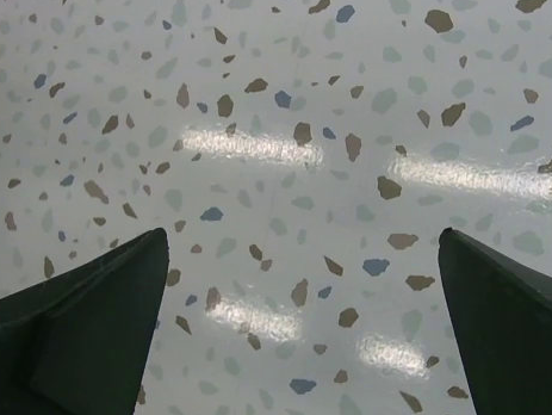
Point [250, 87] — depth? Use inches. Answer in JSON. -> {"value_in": 14.7}
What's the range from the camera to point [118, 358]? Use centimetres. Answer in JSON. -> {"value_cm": 11.5}
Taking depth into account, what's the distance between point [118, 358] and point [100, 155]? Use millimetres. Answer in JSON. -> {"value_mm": 336}
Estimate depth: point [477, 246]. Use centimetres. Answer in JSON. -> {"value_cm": 12.2}
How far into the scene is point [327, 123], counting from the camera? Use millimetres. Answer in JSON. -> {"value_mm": 351}
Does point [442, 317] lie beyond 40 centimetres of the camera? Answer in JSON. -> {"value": false}
